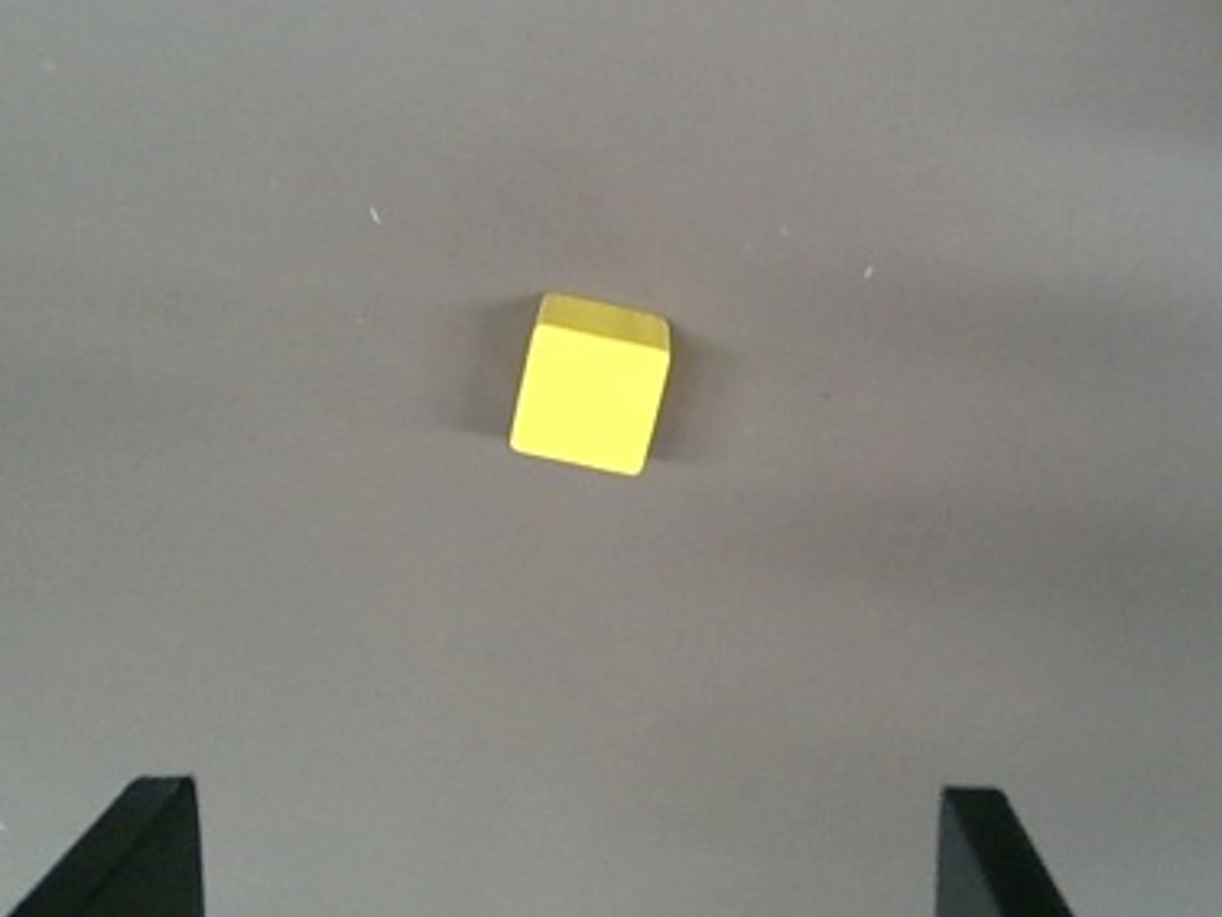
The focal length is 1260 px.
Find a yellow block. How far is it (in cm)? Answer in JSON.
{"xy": [593, 382], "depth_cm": 45.7}
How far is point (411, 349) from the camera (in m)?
0.497
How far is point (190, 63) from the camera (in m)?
0.462
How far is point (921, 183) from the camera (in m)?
0.479
